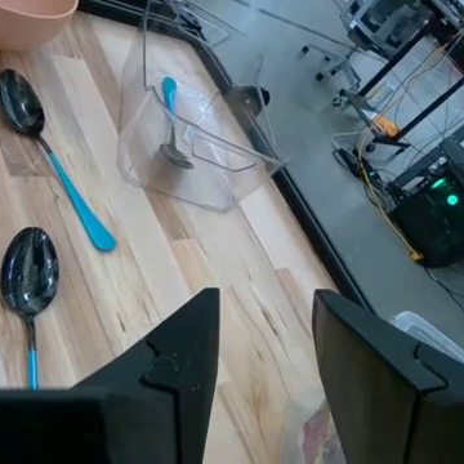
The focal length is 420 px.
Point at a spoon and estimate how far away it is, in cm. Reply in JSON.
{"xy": [23, 111], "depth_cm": 39.8}
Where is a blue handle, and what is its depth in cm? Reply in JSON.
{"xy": [103, 240], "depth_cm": 38.6}
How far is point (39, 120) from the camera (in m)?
0.408
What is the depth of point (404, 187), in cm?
311.1
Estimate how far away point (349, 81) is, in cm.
370.8
